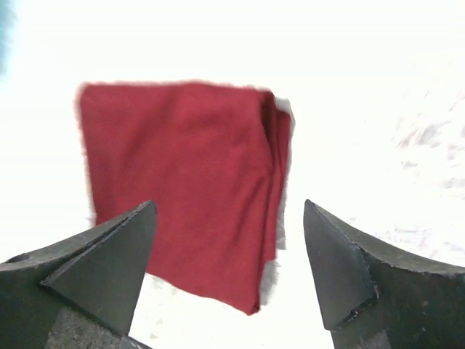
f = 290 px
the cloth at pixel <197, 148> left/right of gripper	Left
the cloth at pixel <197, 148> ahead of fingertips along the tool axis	13 centimetres
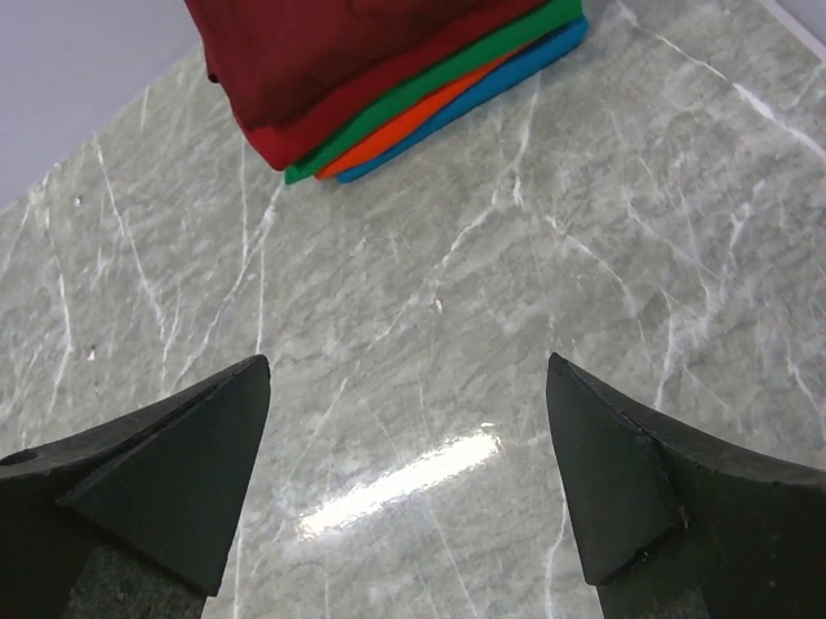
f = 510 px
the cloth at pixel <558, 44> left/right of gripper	Right
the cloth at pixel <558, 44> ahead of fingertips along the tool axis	27 centimetres
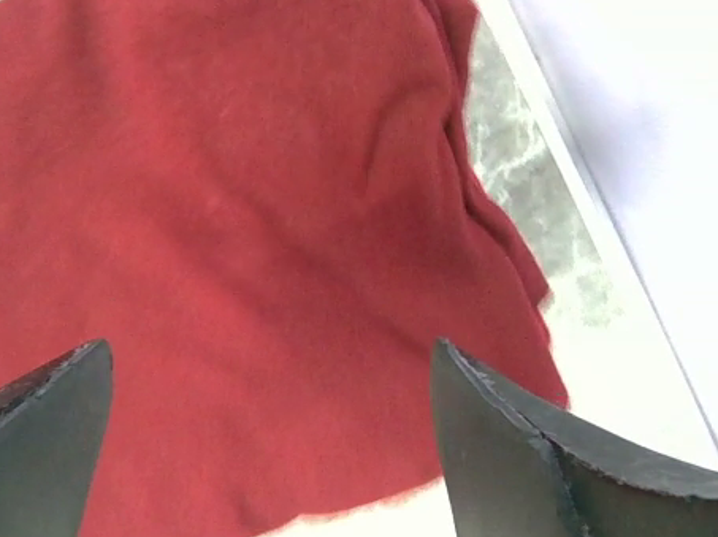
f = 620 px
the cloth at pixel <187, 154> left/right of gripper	Left
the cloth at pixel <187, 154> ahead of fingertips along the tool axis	10 centimetres
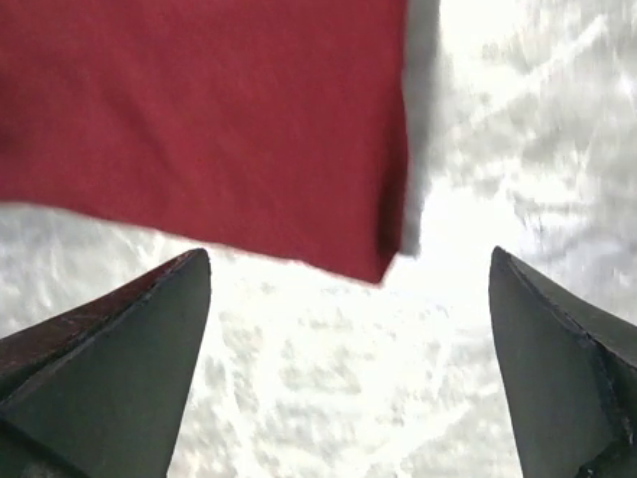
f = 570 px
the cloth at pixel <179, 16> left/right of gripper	Left
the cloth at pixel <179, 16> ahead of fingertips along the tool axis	13 centimetres
